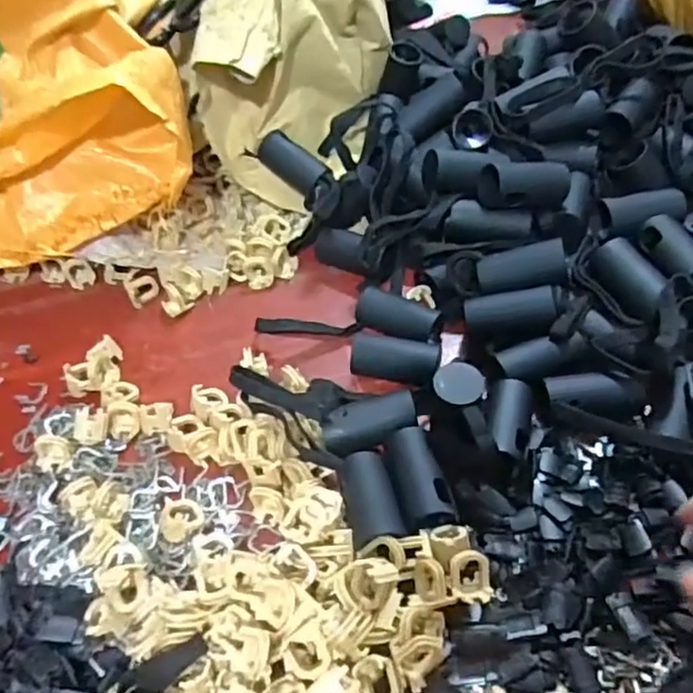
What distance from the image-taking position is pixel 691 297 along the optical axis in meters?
0.40

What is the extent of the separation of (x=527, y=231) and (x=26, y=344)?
0.40 meters

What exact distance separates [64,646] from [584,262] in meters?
0.40

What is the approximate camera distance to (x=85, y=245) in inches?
20.86

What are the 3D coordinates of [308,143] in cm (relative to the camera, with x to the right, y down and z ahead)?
(-3.3, -17.7, 55.5)

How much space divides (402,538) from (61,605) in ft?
0.64

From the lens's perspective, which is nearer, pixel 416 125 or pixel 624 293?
pixel 624 293

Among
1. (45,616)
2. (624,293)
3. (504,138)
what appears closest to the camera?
(45,616)

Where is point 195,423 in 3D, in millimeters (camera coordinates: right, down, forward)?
(-105, 53, 443)

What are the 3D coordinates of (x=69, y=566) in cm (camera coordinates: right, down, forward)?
(-16.5, 13.1, 38.0)

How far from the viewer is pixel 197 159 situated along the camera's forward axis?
0.58m

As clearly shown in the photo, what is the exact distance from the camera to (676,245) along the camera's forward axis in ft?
1.43

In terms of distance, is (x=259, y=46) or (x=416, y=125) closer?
(x=259, y=46)

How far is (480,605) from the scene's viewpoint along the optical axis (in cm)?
33.7

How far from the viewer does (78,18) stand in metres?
0.52

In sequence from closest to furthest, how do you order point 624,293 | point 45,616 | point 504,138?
point 45,616, point 624,293, point 504,138

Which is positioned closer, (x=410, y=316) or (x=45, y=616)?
(x=45, y=616)

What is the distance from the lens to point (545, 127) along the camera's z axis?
488 millimetres

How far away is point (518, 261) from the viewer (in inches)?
17.47

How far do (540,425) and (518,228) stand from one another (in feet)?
0.49

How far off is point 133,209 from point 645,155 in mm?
409

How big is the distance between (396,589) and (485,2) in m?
0.72

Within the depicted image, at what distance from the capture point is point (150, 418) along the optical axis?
1.433 ft
